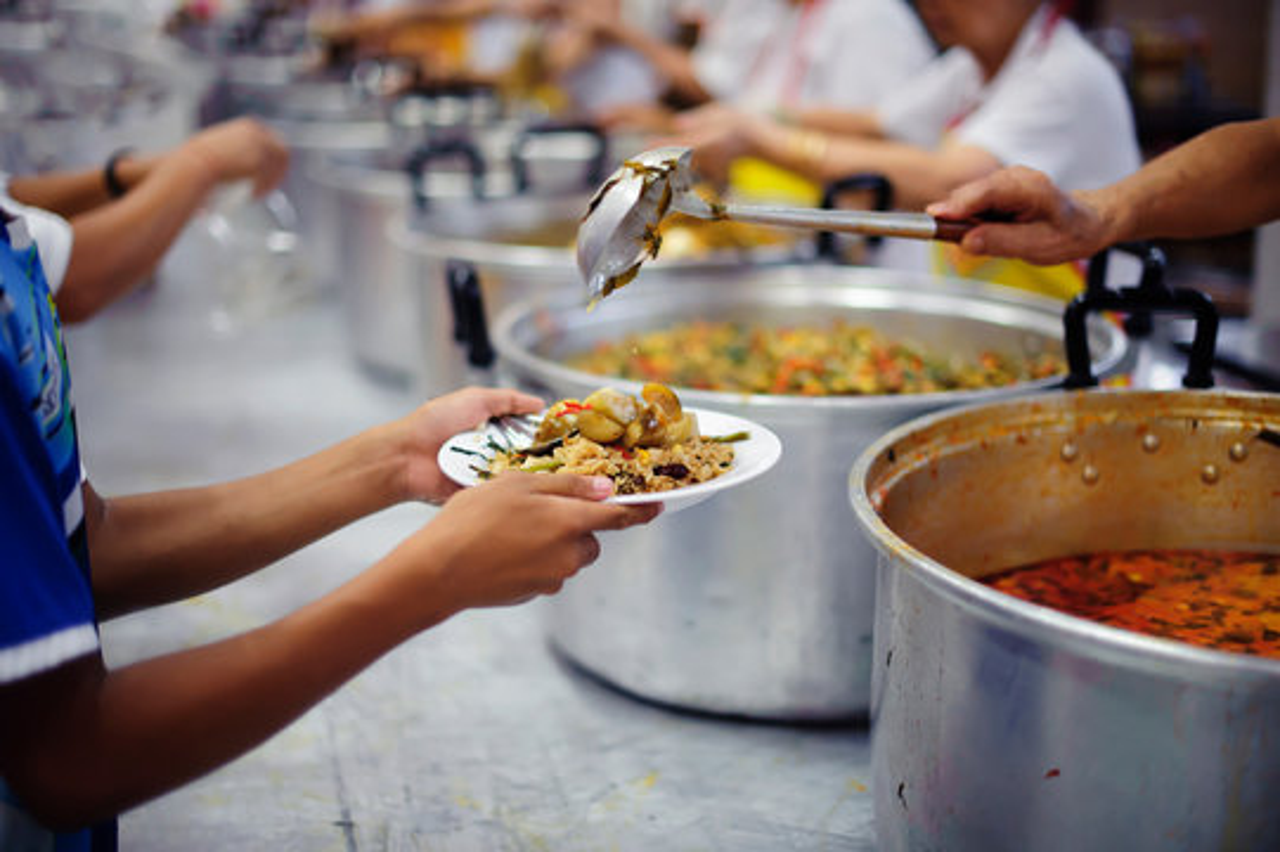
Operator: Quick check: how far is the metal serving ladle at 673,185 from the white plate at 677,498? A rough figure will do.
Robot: 21 cm.
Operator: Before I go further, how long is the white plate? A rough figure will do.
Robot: 21 cm.
